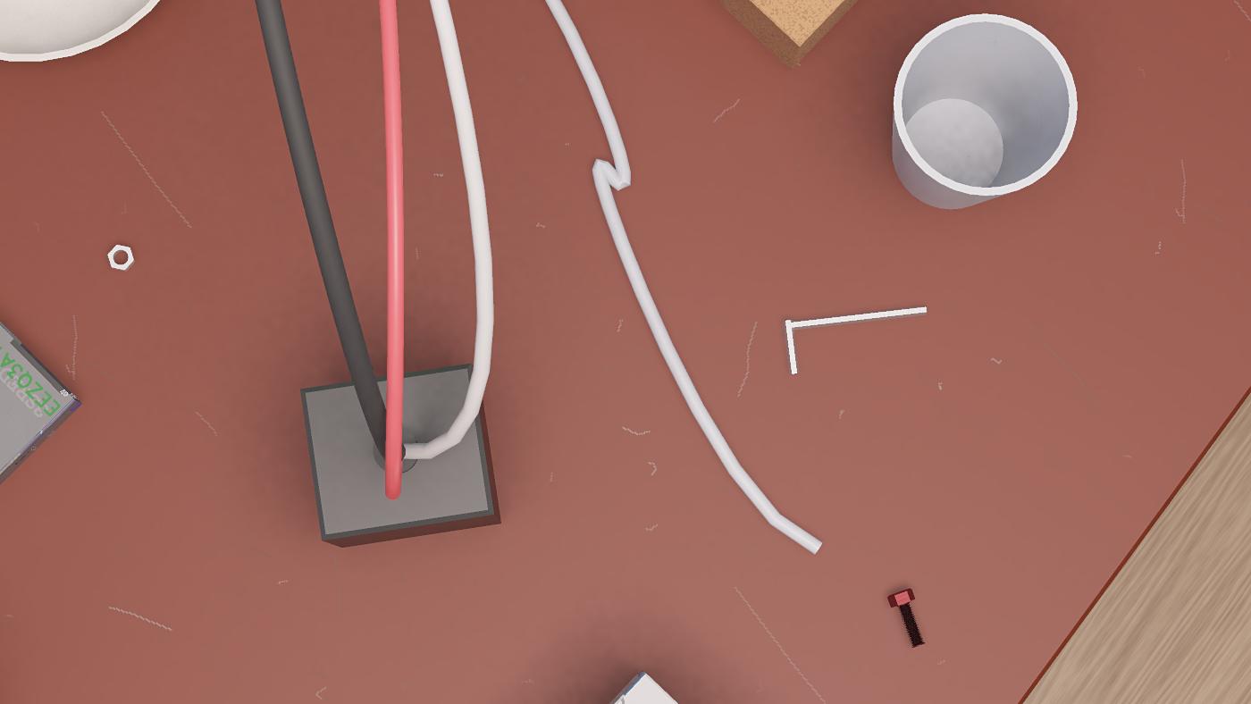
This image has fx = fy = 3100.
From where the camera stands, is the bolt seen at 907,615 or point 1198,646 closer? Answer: the bolt seen at 907,615
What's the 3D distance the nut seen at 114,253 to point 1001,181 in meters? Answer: about 0.37 metres
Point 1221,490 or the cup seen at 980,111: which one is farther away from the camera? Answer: point 1221,490
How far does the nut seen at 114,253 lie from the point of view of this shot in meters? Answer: about 1.29 metres
